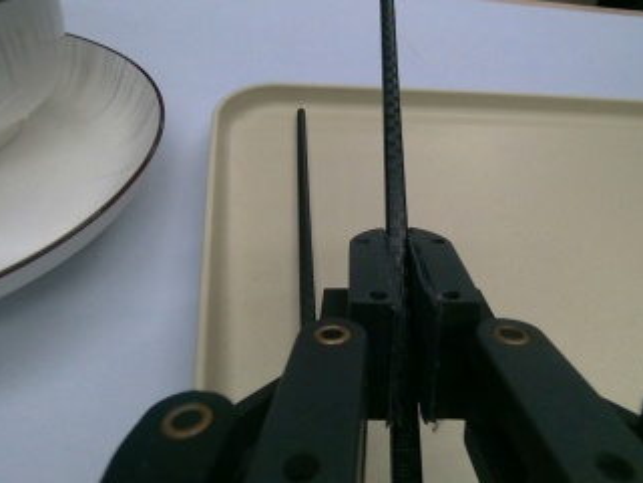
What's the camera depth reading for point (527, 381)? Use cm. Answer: 5.8
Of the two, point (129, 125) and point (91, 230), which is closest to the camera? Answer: point (91, 230)
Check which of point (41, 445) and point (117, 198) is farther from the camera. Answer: point (117, 198)
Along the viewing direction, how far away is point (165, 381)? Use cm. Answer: 13.5
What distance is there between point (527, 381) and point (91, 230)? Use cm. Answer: 12.8
